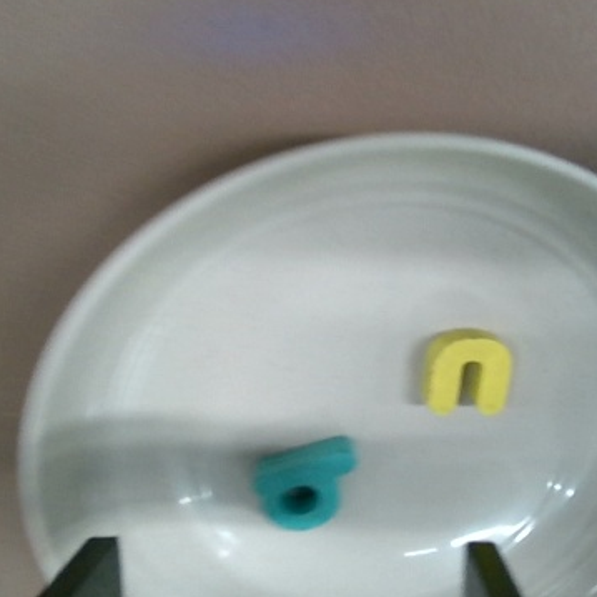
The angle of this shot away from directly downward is 21°.
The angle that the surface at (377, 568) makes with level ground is 1°.
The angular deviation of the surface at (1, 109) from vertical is 90°.
